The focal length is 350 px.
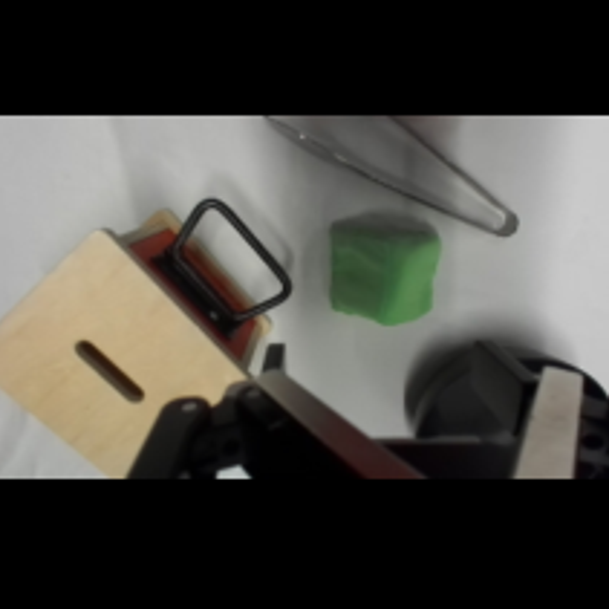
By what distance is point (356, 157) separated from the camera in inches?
11.65

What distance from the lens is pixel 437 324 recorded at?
13.68 inches

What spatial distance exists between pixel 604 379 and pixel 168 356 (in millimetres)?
428

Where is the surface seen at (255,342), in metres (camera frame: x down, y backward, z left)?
(0.034, -0.314, 0.044)

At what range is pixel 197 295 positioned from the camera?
28.1 cm

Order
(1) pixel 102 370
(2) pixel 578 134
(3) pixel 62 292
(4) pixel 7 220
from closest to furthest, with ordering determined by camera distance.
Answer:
(3) pixel 62 292, (1) pixel 102 370, (2) pixel 578 134, (4) pixel 7 220

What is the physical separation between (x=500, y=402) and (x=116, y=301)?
22.8 centimetres

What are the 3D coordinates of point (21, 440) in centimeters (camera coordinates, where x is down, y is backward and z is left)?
(15.8, -41.2, 32.8)

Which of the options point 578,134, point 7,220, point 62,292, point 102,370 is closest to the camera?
point 62,292

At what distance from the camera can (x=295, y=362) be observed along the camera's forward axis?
1.204ft

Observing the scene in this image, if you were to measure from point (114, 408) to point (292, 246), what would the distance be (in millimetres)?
197

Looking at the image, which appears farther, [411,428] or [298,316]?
[411,428]

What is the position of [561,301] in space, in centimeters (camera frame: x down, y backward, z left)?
(-0.3, -33.4, -24.9)

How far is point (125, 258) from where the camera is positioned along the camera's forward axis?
226mm

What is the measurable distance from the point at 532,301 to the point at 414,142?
0.191 meters

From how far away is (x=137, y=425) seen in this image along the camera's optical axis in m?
0.269

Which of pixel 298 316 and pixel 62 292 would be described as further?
pixel 298 316

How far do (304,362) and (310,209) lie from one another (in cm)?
15.6

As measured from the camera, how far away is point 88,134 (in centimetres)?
29.9

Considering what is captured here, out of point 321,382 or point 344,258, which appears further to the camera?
point 321,382

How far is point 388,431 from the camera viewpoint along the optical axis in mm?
393

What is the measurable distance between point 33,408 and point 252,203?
23.6 cm

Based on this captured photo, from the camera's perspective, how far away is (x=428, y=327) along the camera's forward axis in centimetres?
34.8
